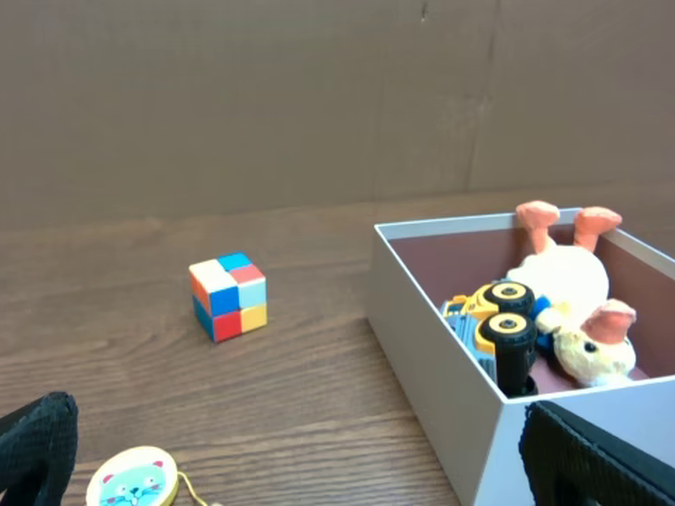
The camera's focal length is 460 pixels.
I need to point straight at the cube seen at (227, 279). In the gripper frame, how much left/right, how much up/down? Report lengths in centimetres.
Left by 6.1cm and down by 11.0cm.
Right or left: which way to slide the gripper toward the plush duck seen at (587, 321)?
Right.
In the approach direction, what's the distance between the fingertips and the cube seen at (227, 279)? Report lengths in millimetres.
255mm.
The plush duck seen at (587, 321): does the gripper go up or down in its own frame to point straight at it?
Down.
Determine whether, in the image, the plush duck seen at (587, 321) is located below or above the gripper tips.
Above.
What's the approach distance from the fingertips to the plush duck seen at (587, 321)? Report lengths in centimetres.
19.9cm.
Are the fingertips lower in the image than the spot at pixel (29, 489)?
No.
